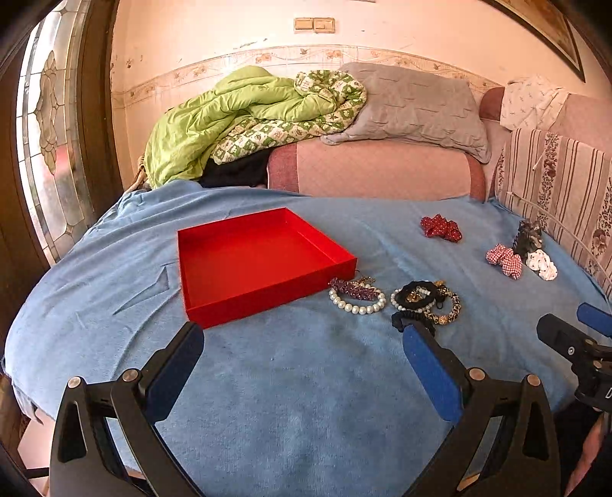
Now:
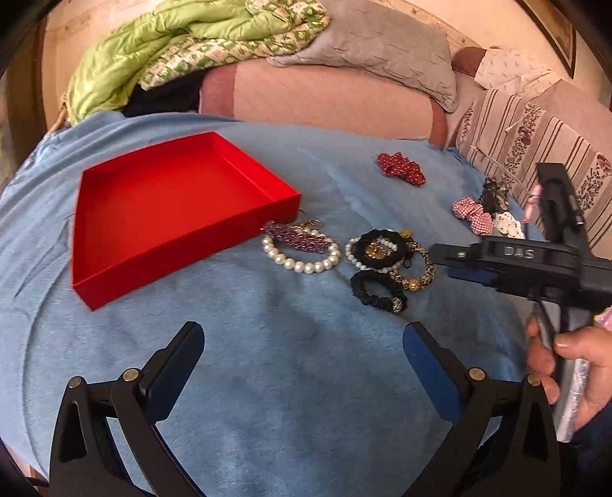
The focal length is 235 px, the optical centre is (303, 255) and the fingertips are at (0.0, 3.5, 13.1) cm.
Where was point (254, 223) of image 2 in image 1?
[323, 279]
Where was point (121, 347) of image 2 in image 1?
[221, 357]
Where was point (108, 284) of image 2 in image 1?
[211, 313]
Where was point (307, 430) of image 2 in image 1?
[351, 416]
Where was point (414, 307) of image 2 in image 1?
[442, 337]
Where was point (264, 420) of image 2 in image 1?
[321, 406]
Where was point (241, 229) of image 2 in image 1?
[313, 284]
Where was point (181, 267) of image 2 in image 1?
[269, 308]
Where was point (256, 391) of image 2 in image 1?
[319, 387]
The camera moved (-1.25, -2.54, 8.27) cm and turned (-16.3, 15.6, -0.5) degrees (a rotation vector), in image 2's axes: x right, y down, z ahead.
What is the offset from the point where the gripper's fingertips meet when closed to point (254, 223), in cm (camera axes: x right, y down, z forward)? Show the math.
In image 1: (323, 279)
Lens distortion: too large to triangulate
Depth by eye: about 22.2 cm
Right of the camera = (x - centre x) * depth / focal length = (254 - 303) * 22.2 / 235 = -4.6 cm
Down from the camera = (y - centre y) * depth / focal length = (223 - 255) * 22.2 / 235 = -3.0 cm
Offset = (right, down, depth) - fingertips = (-4.6, -3.0, 22.2) - (0.0, 3.5, 13.1) = (-4.6, -6.5, 9.1) cm
Between the fingers? no
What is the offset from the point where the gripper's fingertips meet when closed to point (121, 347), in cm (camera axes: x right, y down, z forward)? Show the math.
In image 1: (221, 357)
Lens distortion: too large to triangulate
Depth by eye: about 12.6 cm
Right of the camera: about -13.7 cm
Down from the camera: about 7.0 cm
Offset = (right, down, depth) - fingertips = (-13.7, 7.0, 12.6) - (0.0, 3.5, 13.1) = (-13.7, 3.5, -0.5) cm
Between the fingers? no
